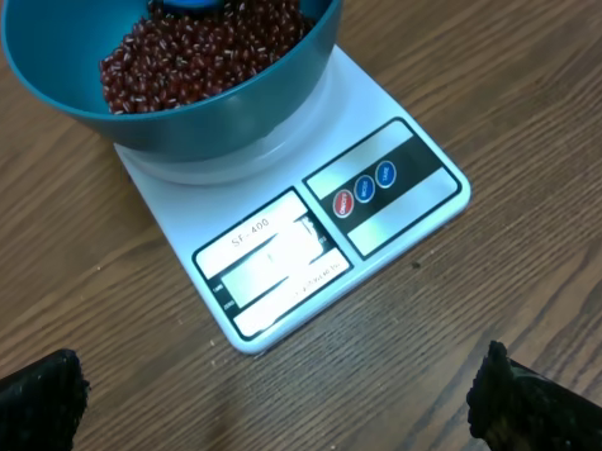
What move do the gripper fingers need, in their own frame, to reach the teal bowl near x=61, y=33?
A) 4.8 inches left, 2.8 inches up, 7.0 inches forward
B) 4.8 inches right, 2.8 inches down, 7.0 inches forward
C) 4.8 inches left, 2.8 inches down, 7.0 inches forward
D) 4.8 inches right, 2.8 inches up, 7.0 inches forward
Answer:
A)
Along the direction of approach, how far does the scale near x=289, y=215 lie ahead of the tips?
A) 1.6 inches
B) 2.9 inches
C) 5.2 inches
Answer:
C)
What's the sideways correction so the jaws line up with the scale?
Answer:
0.1 inches right
